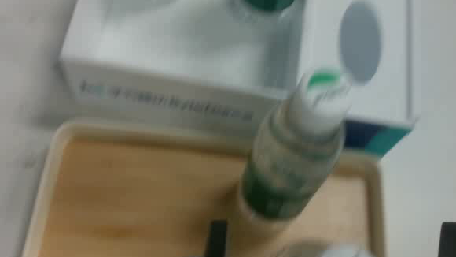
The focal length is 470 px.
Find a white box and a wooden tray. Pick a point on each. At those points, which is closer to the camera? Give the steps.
White box: pixel (237, 63), depth ≈ 48.6 cm
Wooden tray: pixel (119, 212), depth ≈ 41.2 cm
Compare the depths: 41.2 < 48.6
Answer: wooden tray
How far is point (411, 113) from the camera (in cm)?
42.7
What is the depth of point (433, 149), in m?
0.489
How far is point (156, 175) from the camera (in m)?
0.430
